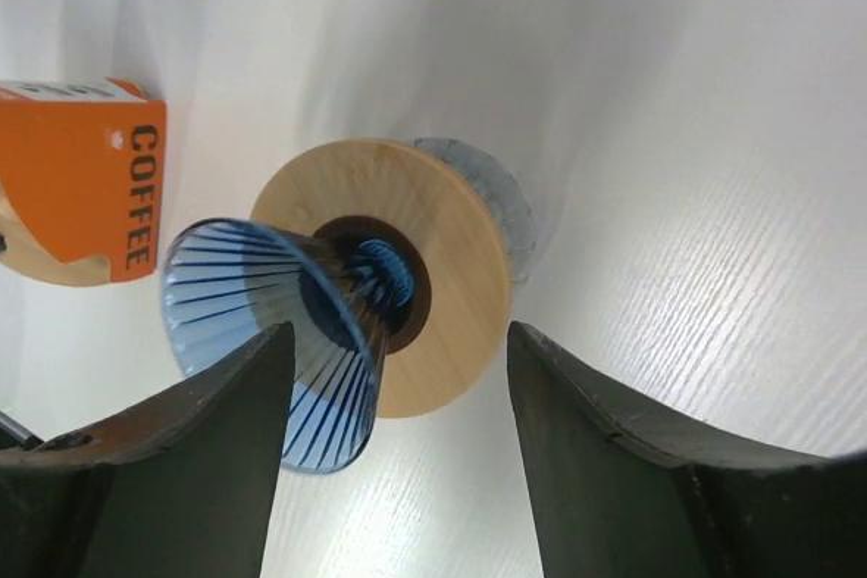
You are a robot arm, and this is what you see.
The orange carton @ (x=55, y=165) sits 26.4 centimeters from the gripper's fingertips.
